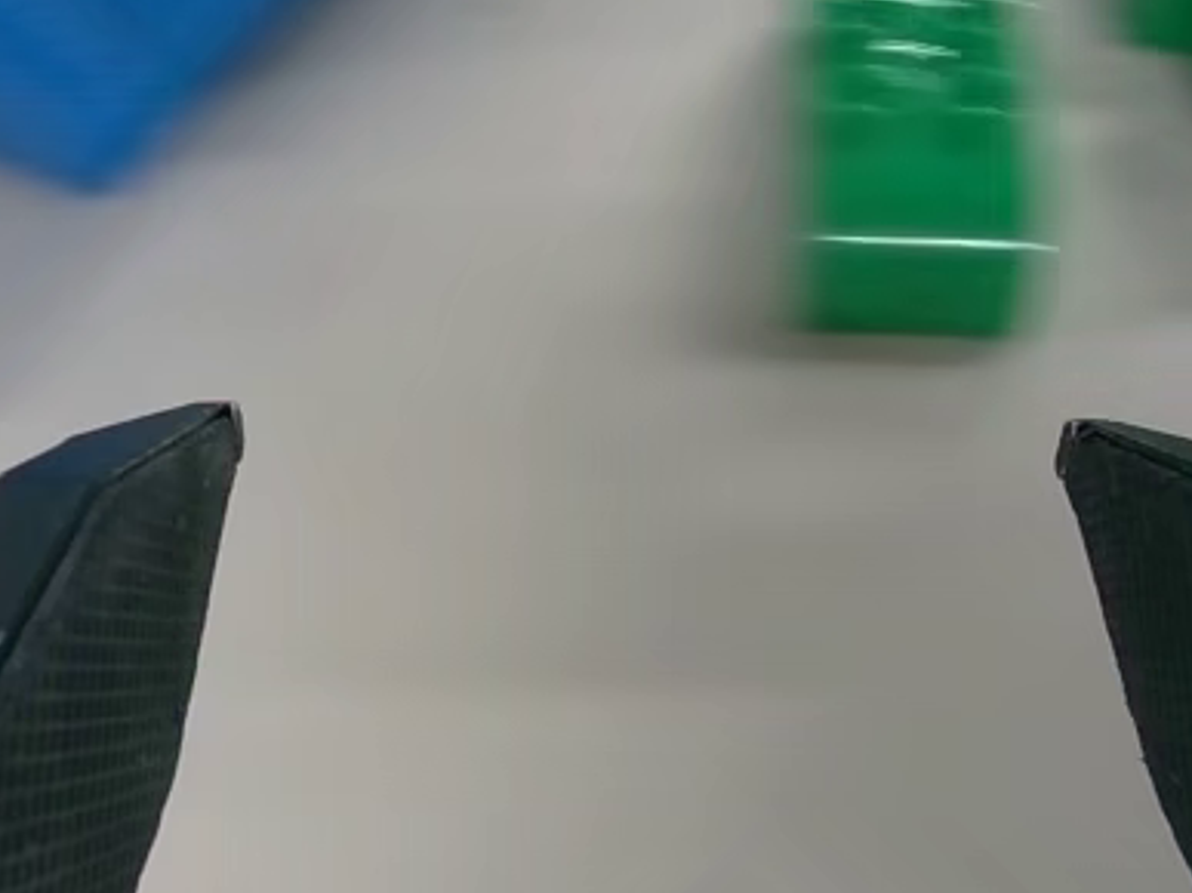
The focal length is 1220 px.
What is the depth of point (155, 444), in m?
0.08
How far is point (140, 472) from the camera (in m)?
0.08
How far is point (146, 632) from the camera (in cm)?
8.0
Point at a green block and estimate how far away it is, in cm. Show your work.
Pixel: (919, 247)
Edges: (803, 163), (1025, 159)
Apparent size = √((1025 − 803)² + (163 − 159)²) = 222 px
True size ≈ 2.9 cm
Distance from the camera = focal length × true size ÷ apparent size = 1220 × 2.9 ÷ 222 = 15.9 cm
